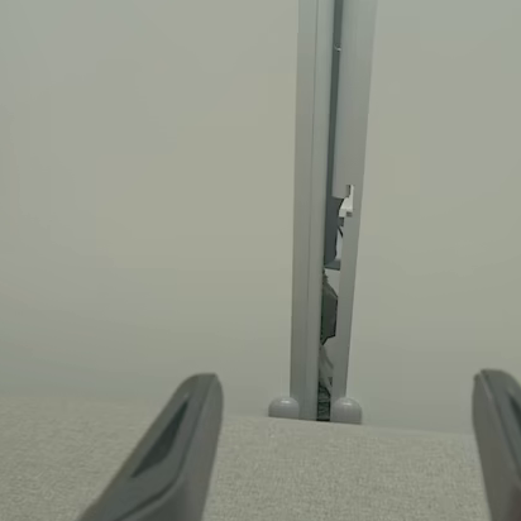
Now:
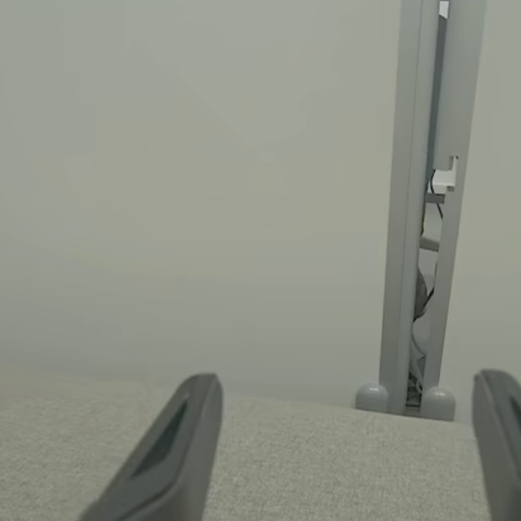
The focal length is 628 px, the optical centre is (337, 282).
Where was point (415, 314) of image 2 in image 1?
[324, 330]
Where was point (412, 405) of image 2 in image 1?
[323, 415]
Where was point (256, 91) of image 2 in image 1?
[166, 121]
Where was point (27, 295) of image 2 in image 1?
out of view
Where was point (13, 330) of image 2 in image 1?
out of view
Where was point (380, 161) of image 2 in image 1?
[284, 186]
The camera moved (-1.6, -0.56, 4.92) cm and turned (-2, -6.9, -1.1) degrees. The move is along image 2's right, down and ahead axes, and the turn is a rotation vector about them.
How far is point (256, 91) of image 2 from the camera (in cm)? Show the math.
Match in image 1: (166, 121)
Lens distortion: small
Corrected for the turn = (166, 121) rotated by (2, 6.9, 1.1) degrees = (247, 99)
Disparity in x = 247 - 256 = -9 px, too small to triangulate
Depth by eye ≈ 63.1 cm
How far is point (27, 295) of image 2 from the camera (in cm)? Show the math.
Match in image 1: out of view, so can't triangulate
Depth by eye ≈ 74.8 cm
